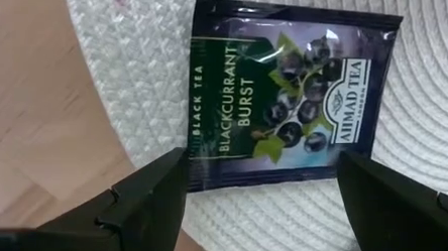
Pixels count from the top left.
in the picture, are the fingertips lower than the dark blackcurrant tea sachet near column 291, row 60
yes
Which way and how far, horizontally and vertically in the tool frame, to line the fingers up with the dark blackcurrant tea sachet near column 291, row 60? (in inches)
right by 0.3 in, up by 1.3 in
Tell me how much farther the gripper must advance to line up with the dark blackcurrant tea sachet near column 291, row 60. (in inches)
0.4 in
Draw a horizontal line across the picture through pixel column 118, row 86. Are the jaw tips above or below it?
below
